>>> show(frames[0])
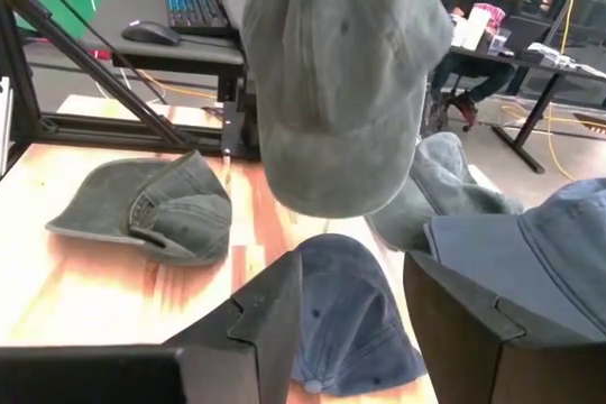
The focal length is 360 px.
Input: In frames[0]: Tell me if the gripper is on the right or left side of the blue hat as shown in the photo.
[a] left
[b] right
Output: a
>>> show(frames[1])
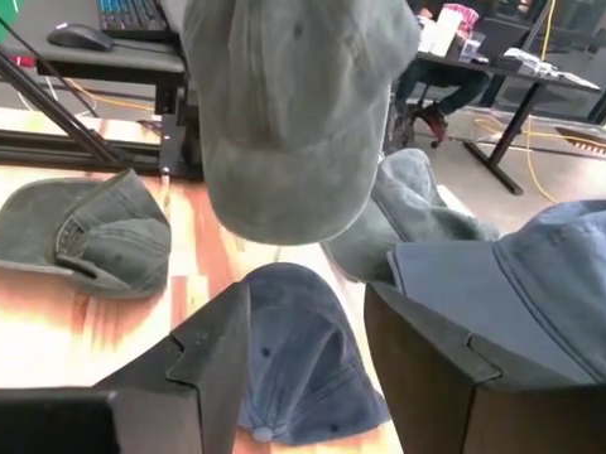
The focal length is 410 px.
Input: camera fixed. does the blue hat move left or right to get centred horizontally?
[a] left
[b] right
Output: a
